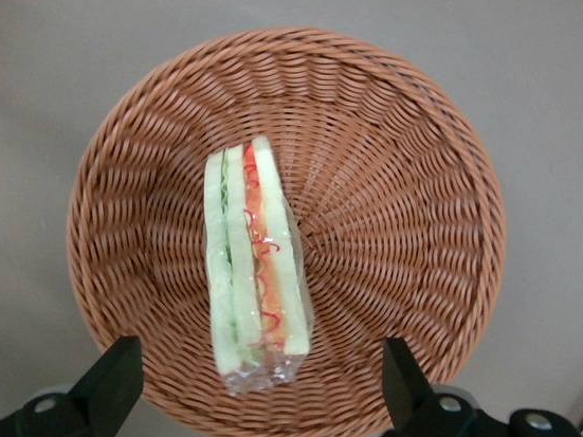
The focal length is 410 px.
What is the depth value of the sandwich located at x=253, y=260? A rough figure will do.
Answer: About 9 inches.
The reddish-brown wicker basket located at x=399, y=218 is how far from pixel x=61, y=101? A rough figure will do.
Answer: My estimate is 11 inches.
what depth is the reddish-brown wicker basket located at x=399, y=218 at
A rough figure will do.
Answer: 12 inches from the camera.
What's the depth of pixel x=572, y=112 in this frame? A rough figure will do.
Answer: Roughly 12 inches.
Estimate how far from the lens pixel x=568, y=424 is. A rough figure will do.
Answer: 4 inches.
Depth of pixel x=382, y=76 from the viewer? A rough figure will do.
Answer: Pixel x=382, y=76 sits about 10 inches away.
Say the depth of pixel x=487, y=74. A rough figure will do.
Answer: It's 12 inches away.
